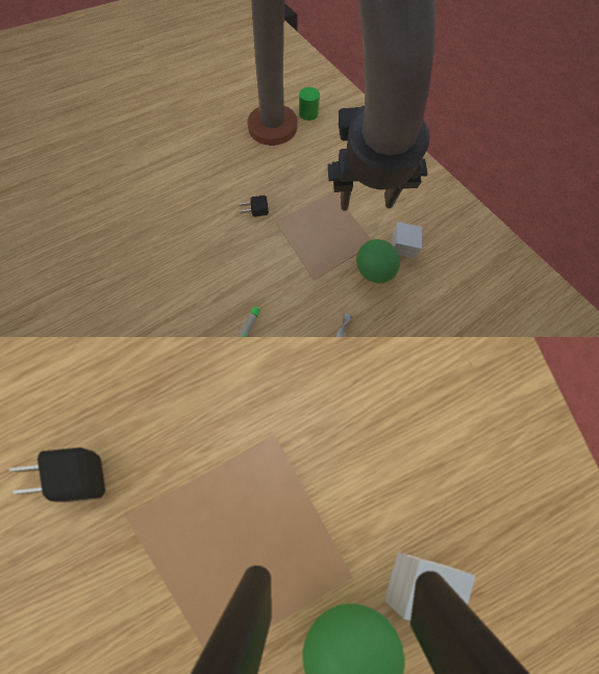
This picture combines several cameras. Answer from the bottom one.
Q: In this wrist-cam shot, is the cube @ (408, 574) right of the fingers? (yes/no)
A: Yes
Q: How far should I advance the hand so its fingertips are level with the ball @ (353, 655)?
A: 3.1 centimeters
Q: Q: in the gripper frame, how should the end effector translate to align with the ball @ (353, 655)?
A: Right by 0.9 centimeters, then down by 4.9 centimeters
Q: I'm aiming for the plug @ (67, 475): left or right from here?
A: Left
